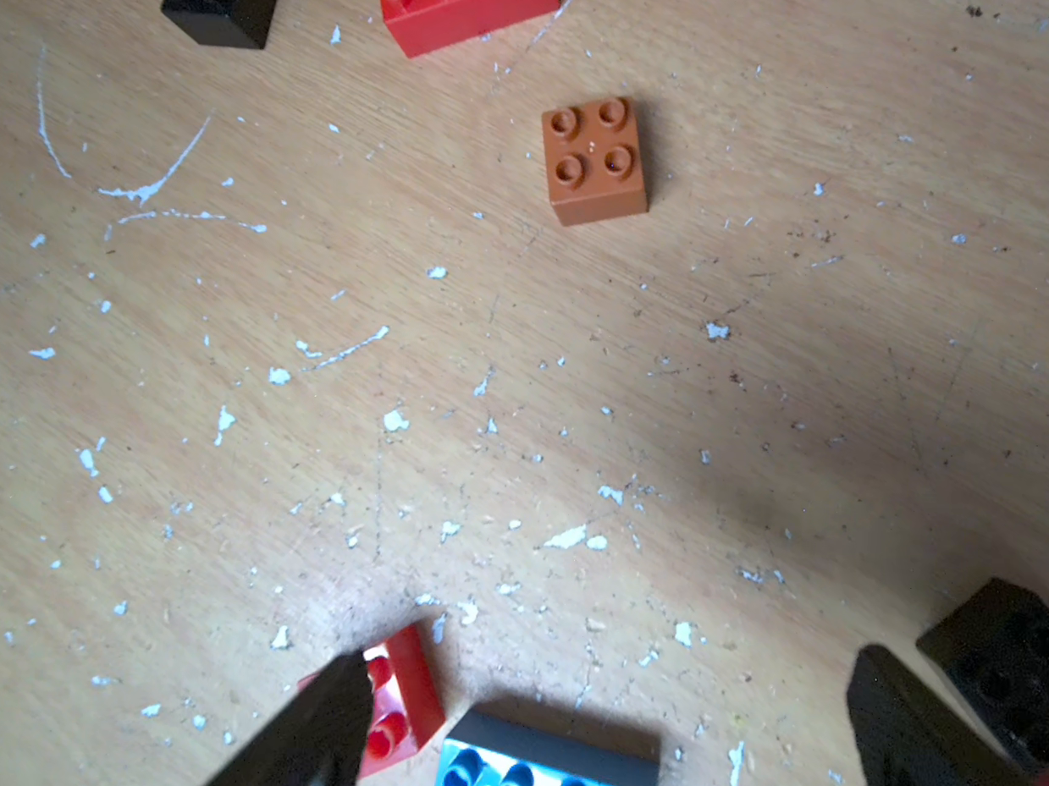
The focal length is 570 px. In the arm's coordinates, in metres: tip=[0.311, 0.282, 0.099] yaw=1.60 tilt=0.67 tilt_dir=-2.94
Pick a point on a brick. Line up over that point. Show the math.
Brick: at (593, 141)
Spot straight below the gripper: (634, 584)
Offset right in the picture ≈ -0.011 m
Offset up in the picture ≈ 0.132 m
Picture right, in the arm's axes = (cos(yaw), sin(yaw)) = (cos(1.60), sin(1.60)) = (-0.029, 1.000)
Picture up, in the arm's axes = (-sin(yaw), cos(yaw)) = (-1.000, -0.029)
Move = offset right · picture right + offset up · picture up = -0.011 · (-0.029, 1.000) + 0.132 · (-1.000, -0.029) = (-0.132, -0.015) m
Goal = tip + move = (0.311, 0.282) + (-0.132, -0.015) = (0.179, 0.267) m
Distance to move = √((-0.132)² + (-0.015)²) = 0.133 m
Lined up before the move (within 0.02 m)? 0.133 ≥ 0.02, so no
